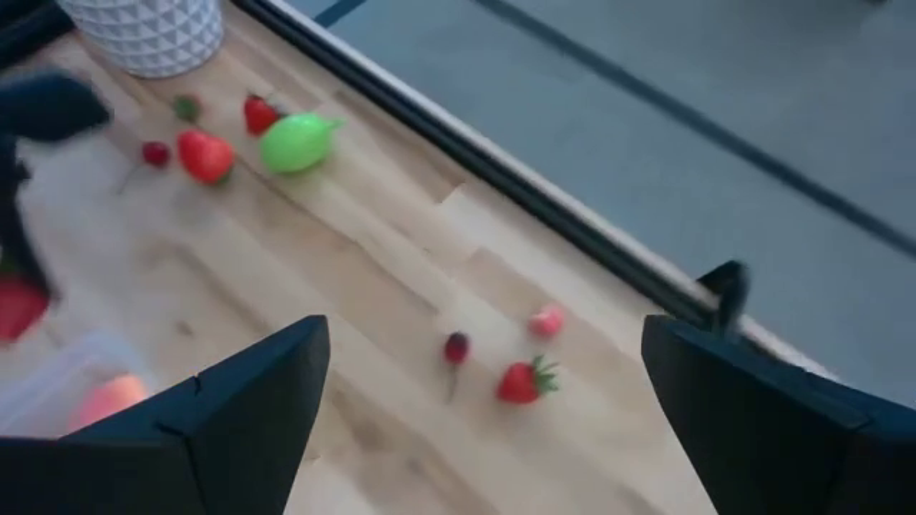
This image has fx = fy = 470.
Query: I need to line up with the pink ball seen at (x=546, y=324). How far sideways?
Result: 2.4in right
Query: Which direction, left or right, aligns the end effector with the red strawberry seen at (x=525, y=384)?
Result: right
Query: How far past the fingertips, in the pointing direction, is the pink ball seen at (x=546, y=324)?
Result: 9.6in
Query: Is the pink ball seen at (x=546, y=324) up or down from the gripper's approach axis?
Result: down
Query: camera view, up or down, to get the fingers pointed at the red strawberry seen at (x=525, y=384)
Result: down
